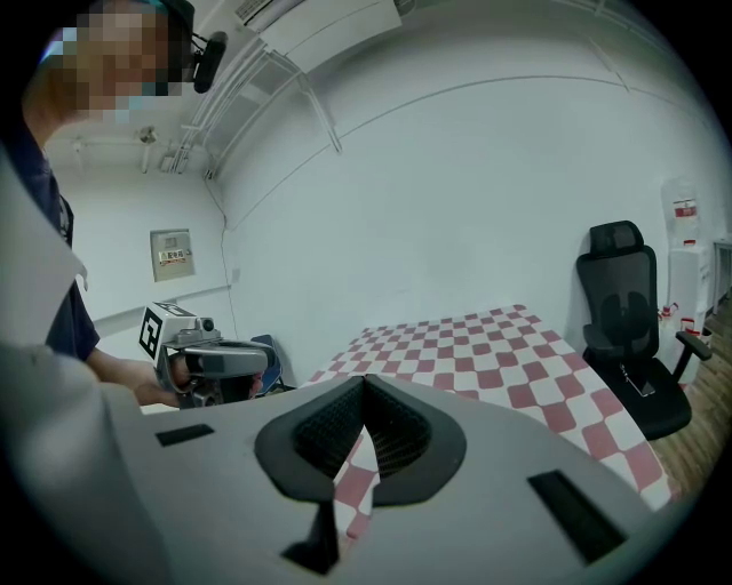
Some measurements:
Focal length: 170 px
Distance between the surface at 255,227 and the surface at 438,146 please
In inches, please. About 67 in
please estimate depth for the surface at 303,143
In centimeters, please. About 110 cm
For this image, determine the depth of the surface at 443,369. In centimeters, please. About 53 cm
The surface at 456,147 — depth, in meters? About 0.74 m
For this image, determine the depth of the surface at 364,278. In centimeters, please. About 114 cm
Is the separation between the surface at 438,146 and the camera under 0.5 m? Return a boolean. False
